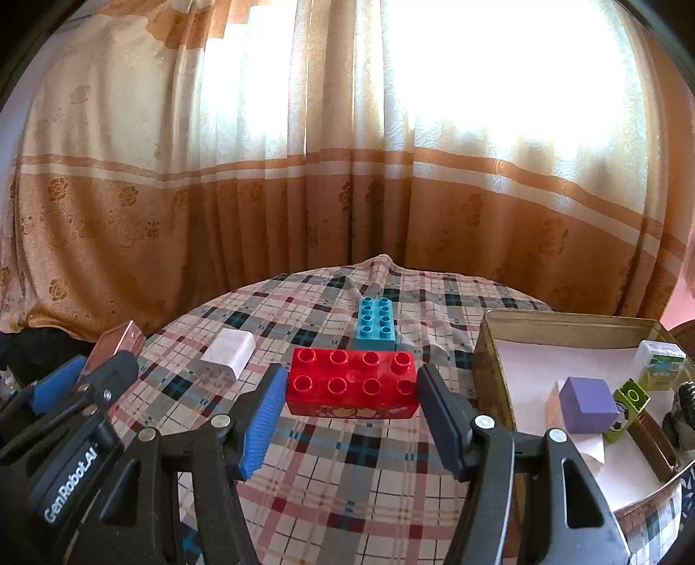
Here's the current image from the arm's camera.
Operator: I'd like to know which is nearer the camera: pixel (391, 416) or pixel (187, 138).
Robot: Pixel (391, 416).
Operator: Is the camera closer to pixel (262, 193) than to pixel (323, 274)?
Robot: No.
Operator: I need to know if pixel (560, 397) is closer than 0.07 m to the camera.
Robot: No.
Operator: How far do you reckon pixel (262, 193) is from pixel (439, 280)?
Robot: 0.682 m.
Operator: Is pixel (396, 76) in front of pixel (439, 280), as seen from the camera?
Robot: No.
